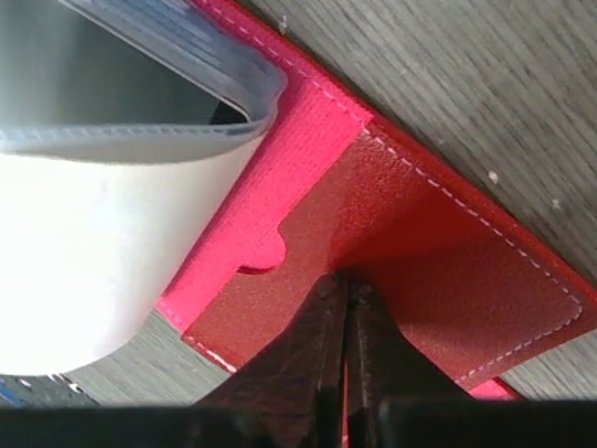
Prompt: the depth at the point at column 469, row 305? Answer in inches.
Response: That's 5.2 inches.

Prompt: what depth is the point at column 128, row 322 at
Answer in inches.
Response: Around 5.7 inches.

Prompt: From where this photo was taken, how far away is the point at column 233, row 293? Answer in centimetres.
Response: Estimated at 16.9 centimetres.

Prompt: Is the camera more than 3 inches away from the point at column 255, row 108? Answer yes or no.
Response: Yes.

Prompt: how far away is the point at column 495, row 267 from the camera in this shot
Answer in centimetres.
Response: 12.3 centimetres, roughly.

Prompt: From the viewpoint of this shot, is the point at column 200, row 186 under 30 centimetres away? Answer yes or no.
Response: Yes.

